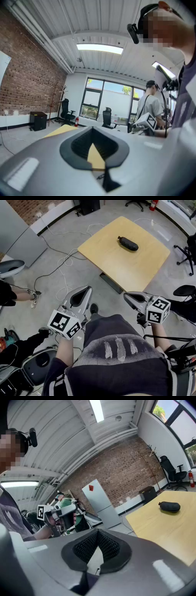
(1) Camera-to-point at (84, 77) range?
A: 2.76 m B: 3.94 m
Solution: A: 2.76 m
(2) Can you tell me whether the point at (47, 105) or the point at (70, 95) is closer to the camera?
A: the point at (47, 105) B: the point at (70, 95)
Solution: A: the point at (47, 105)
(3) Which of the two, the point at (72, 128) or the point at (144, 92), is further from the camera?
A: the point at (144, 92) B: the point at (72, 128)
Solution: A: the point at (144, 92)
(4) What's the distance to the point at (129, 98) from the camera position?
A: 5.46 m B: 2.88 m
Solution: B: 2.88 m
(5) In this picture, how far from the camera is the point at (129, 92)?
A: 2.94 m B: 1.68 m C: 0.96 m D: 0.55 m
Solution: A: 2.94 m
(6) I'd like to know the distance between the point at (47, 105) and the point at (144, 92).
A: 4.92 m B: 2.29 m
Solution: A: 4.92 m
(7) How far is it from the point at (72, 128) over to the point at (129, 92)?
A: 3.14 m B: 1.62 m C: 11.85 m D: 6.10 m
Solution: A: 3.14 m
